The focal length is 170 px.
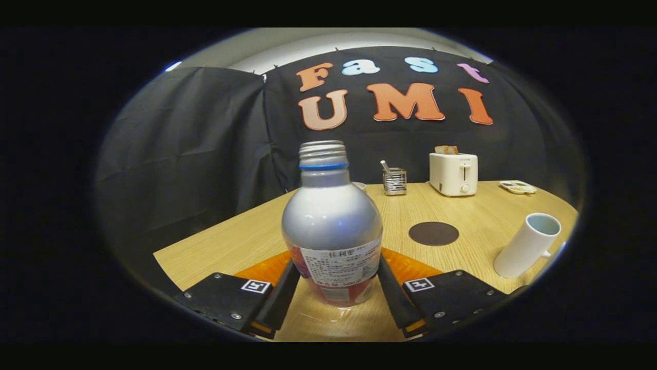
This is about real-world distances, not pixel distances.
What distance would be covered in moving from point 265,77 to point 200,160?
83.8cm

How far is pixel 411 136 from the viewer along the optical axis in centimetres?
71.8

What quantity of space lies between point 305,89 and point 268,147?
0.492m

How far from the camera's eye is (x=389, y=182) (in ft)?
1.854

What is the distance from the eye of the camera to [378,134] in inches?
30.73

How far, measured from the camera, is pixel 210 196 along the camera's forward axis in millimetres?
794

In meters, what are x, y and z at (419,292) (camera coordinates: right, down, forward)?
(0.043, 0.057, 0.060)

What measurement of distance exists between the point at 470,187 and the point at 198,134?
4.131 feet

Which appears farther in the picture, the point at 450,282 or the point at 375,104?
the point at 375,104

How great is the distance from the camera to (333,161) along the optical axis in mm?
95

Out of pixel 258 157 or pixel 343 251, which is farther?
pixel 258 157

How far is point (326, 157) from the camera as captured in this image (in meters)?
0.095

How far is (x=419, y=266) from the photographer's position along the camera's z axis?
3.69 inches

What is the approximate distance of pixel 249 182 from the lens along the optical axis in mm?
970

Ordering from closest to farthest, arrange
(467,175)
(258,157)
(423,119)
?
(467,175)
(423,119)
(258,157)

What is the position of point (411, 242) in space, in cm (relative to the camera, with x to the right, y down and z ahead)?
(13.6, 9.9, 25.5)

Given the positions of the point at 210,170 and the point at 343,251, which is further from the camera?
the point at 210,170

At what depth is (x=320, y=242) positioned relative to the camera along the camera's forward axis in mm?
89

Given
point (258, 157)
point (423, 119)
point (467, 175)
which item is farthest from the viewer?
point (258, 157)

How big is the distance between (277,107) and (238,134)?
32.4cm

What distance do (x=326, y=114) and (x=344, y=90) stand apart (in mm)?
194

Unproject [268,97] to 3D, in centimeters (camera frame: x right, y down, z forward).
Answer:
(-43.7, -74.2, 92.8)

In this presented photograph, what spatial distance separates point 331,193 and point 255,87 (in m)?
1.260
